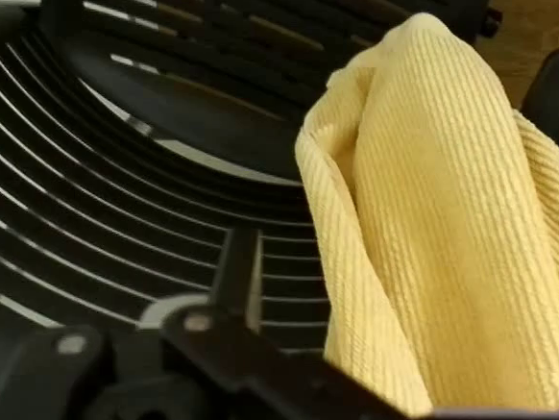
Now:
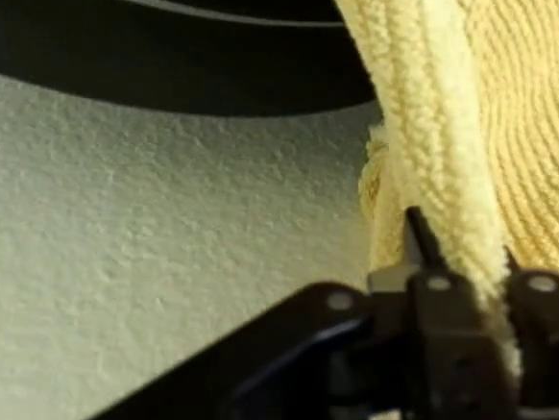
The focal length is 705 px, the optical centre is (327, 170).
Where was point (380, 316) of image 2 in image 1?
on the gripper
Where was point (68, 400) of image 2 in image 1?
out of view
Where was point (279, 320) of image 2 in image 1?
on the gripper
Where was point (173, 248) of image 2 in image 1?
out of view
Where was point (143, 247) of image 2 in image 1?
out of view
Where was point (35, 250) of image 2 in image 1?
out of view
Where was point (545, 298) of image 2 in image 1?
on the gripper
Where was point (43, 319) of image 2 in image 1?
out of view
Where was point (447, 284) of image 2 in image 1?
on the gripper
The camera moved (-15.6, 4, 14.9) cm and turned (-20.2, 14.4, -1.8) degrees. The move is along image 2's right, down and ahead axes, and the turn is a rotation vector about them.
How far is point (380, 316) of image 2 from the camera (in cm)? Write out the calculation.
Match in image 1: it moves with the camera, so can't triangulate
Depth by eye: about 12.5 cm
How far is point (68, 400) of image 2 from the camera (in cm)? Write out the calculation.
Match in image 1: out of view, so can't triangulate
Depth by eye: about 30.6 cm
